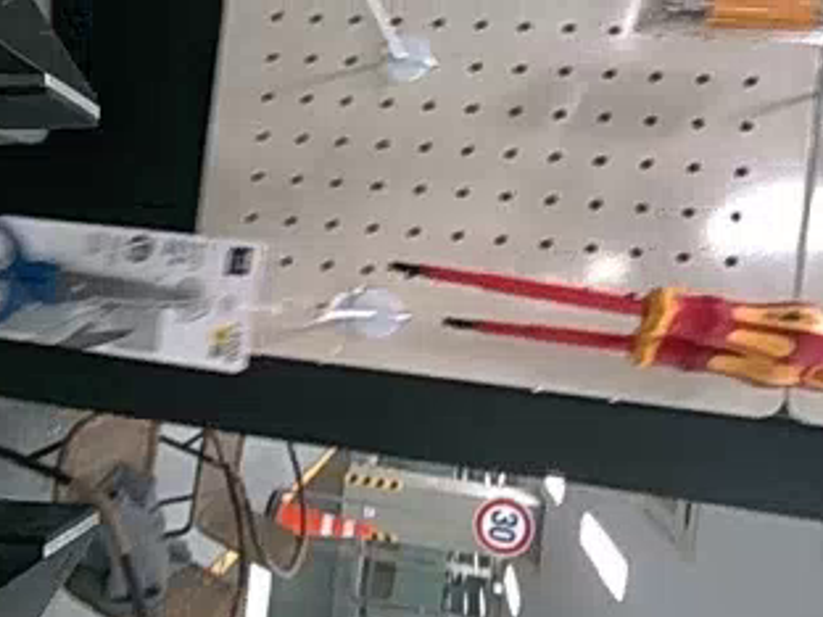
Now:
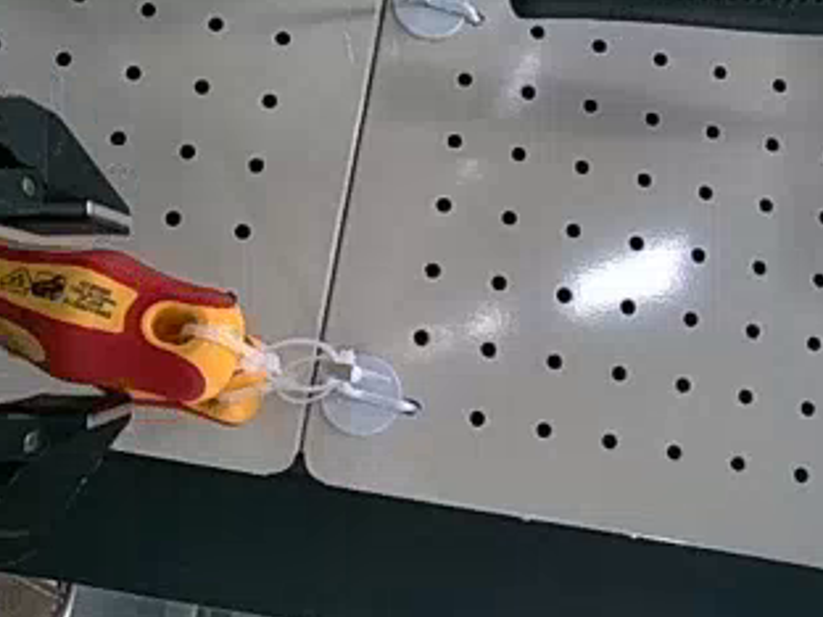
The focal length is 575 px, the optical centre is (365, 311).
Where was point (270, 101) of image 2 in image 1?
[741, 172]
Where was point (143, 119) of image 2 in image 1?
[655, 195]
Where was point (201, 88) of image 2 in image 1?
[694, 168]
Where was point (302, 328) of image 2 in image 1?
hidden
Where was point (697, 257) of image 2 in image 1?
out of view
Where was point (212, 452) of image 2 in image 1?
[723, 404]
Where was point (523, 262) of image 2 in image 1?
out of view
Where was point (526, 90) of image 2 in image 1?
out of view
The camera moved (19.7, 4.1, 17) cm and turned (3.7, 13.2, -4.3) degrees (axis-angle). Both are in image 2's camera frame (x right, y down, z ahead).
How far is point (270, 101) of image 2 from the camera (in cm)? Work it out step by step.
In image 1: (741, 172)
Lens distortion: small
Without the rotation = (741, 172) rotated by (-3.7, -13.2, 4.3) degrees = (578, 244)
Parallax in x = 578 - 270 = 308 px
Pixels from centre = 578 - 365 = 213 px
Depth = (focal length · move right - pixels from centre · move ahead) / parallax = (575 · 19.7 - 213 · 17) / 308 = (11327.5 - 3621) / 308 = 7706.5 / 308 = 25.0 cm
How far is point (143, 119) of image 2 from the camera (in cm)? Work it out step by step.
In image 1: (655, 195)
Lens distortion: small
Without the rotation = (655, 195) rotated by (-3.7, -13.2, 4.3) degrees = (508, 256)
Parallax in x = 508 - 143 = 365 px
Pixels from centre = 508 - 365 = 143 px
Depth = (focal length · move right - pixels from centre · move ahead) / parallax = (575 · 19.7 - 143 · 17) / 365 = (11327.5 - 2431) / 365 = 8896.5 / 365 = 24.4 cm
